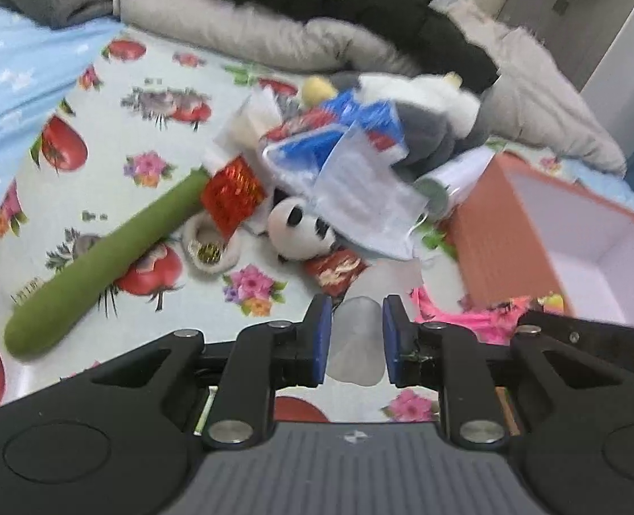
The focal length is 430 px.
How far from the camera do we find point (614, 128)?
193.5 centimetres

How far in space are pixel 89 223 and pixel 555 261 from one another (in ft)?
2.012

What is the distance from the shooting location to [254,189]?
1.408 feet

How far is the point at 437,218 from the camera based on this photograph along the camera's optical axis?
21.06 inches

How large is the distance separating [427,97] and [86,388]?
1.891 feet

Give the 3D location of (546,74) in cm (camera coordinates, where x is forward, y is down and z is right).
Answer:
(111.1, -56.7, 72.2)

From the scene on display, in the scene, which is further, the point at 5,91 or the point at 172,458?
the point at 5,91

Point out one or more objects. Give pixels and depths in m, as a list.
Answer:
- long green plush [114, 247]: 0.328 m
- flowered bedsheet [155, 120]: 0.487 m
- grey duvet [244, 19]: 0.665 m

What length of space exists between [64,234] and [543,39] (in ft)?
8.142

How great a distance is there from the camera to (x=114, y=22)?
2.015ft

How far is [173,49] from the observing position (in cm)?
59.8

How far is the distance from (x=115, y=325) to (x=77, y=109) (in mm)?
279

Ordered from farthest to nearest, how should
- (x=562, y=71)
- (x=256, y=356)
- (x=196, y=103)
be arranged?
(x=562, y=71) > (x=196, y=103) > (x=256, y=356)

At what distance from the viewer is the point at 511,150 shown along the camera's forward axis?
0.812 m

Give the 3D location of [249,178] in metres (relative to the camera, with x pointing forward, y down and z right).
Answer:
(0.426, -0.079, -0.069)

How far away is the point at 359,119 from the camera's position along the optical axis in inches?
15.95

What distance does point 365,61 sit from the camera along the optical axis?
2.259 ft

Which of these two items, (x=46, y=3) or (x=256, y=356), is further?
(x=46, y=3)
